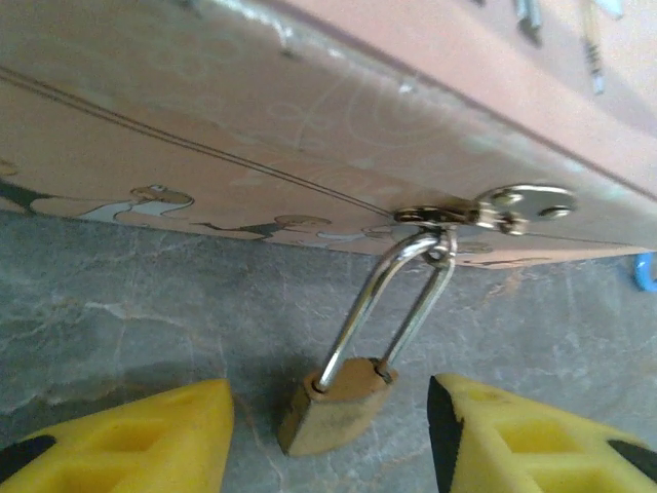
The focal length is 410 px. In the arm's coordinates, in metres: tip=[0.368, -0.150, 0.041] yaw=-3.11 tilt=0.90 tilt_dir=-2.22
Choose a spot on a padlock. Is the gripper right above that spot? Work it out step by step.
Padlock: at (338, 404)
Spot straight below the gripper: (307, 392)
Gap right in the picture ~ 0.009 m
Gap up in the picture ~ -0.003 m
Picture right, in the arm's axes = (cos(yaw), sin(yaw)) = (cos(-3.11), sin(-3.11)) = (-1.000, -0.032)
Picture up, in the arm's axes = (-sin(yaw), cos(yaw)) = (0.032, -1.000)
Move = gap right * picture right + gap up * picture up = 0.009 * (-1.000, -0.032) + (-0.003) * (0.032, -1.000) = (-0.009, 0.003) m
New position = tip + move = (0.368, -0.150) + (-0.009, 0.003) = (0.359, -0.147) m
Length of the move = sqrt((-0.009)**2 + 0.003**2) = 0.009 m
Lined up (within 0.02 m)? 0.009 < 0.02, so yes
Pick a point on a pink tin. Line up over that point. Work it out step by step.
Pink tin: at (309, 114)
Spot straight below the gripper: (307, 392)
Gap right in the picture ~ -0.037 m
Gap up in the picture ~ 0.038 m
Picture right, in the arm's axes = (cos(yaw), sin(yaw)) = (cos(-3.11), sin(-3.11)) = (-1.000, -0.032)
Picture up, in the arm's axes = (-sin(yaw), cos(yaw)) = (0.032, -1.000)
Move = gap right * picture right + gap up * picture up = -0.037 * (-1.000, -0.032) + 0.038 * (0.032, -1.000) = (0.038, -0.037) m
New position = tip + move = (0.368, -0.150) + (0.038, -0.037) = (0.406, -0.187) m
Length of the move = sqrt(0.038**2 + (-0.037)**2) = 0.053 m
Lined up already (within 0.02 m)? 0.053 >= 0.02, so no
